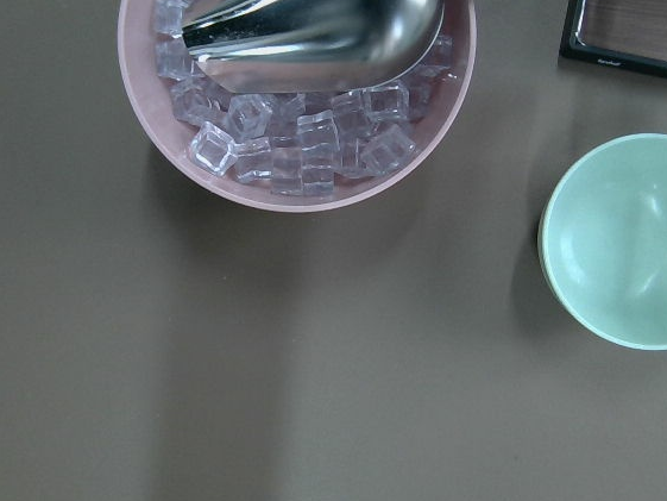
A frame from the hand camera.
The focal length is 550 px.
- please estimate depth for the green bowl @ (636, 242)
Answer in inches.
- ~15.1 in.
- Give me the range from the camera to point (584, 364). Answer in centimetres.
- ~39.0 cm.
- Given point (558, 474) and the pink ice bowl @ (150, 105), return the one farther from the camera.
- Point (558, 474).
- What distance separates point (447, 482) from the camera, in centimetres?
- ~38.8 cm.
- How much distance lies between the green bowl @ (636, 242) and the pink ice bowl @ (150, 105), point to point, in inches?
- ~13.2 in.
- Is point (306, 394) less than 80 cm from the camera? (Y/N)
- Y.
